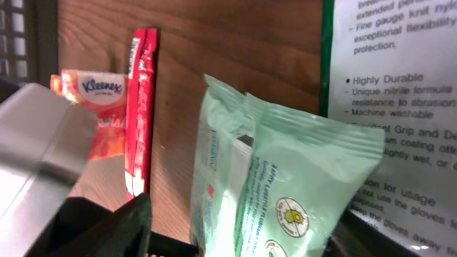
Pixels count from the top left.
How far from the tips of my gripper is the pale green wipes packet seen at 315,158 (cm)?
About 4 centimeters from the pale green wipes packet seen at 315,158.
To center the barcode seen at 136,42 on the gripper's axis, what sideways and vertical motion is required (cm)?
It needs 7 centimeters left and 6 centimeters up.
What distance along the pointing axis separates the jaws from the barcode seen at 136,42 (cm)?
Still 12 centimeters.
